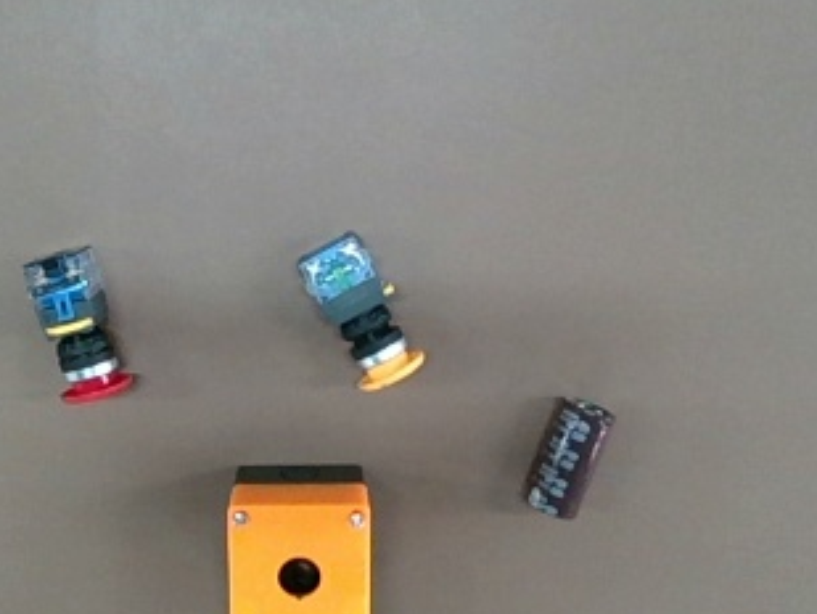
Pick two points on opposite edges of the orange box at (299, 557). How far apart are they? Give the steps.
Real span ≈ 7.1 cm
Edges: (228, 557), (368, 557)
Apparent span = 368 - 228 = 140 px
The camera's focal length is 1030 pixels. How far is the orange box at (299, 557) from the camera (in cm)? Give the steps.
Depth = focal length * real span / apparent span = 1030 * 7.1 / 140 = 52.2 cm
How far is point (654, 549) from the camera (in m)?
0.589
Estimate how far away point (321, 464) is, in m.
0.574
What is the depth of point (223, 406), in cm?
56.6
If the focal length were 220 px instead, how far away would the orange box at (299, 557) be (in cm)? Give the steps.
Depth = focal length * real span / apparent span = 220 * 7.1 / 140 = 11.2 cm
